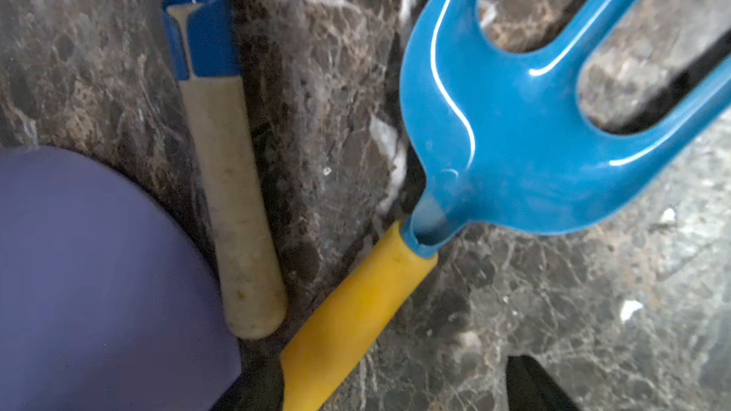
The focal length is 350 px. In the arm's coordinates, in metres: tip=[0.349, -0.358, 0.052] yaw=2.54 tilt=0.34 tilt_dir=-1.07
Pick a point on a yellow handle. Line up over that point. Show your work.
Yellow handle: at (333, 341)
Going straight down, the gripper lands at: (420, 292)
Error right in the picture ≈ -0.025 m
Error up in the picture ≈ -0.009 m
Picture right, in the arm's axes = (cos(yaw), sin(yaw)) = (cos(2.54), sin(2.54)) = (-0.824, 0.566)
Picture up, in the arm's axes = (-sin(yaw), cos(yaw)) = (-0.566, -0.824)
Move = error right × picture right + error up × picture up = -0.025 × (-0.824, 0.566) + (-0.009) × (-0.566, -0.824) = (0.026, -0.007) m
New position = tip + move = (0.349, -0.358) + (0.026, -0.007) = (0.375, -0.365) m
Distance to move = √(0.026² + (-0.007)²) = 0.027 m
Lined up before the move (within 0.02 m)? 0.027 ≥ 0.02, so no
